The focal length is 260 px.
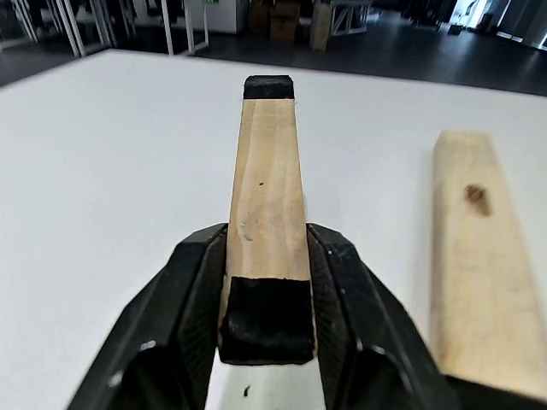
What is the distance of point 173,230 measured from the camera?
0.508 ft

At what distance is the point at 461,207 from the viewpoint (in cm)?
14.4

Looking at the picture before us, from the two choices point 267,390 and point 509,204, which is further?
point 509,204

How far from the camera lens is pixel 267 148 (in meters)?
0.117

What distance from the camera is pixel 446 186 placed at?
162mm

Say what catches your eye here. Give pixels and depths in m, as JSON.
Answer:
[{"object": "crossbar", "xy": [267, 196], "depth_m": 0.101}]

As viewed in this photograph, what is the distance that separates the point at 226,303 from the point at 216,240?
0.065ft

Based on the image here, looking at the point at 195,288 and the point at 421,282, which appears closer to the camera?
the point at 195,288

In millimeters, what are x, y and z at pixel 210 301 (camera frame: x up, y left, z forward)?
(-23, 17, 71)

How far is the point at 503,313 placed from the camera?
9.6cm

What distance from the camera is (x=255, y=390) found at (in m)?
0.096

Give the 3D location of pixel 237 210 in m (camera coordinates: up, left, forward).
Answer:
(0.003, 0.014, 0.100)

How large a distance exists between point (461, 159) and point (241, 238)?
0.588 ft

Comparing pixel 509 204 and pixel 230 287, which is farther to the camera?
pixel 509 204

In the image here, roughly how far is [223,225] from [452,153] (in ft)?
0.606

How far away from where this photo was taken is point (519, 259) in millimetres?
117

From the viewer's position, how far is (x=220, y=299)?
8.1 cm

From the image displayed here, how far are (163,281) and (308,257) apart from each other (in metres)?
0.046
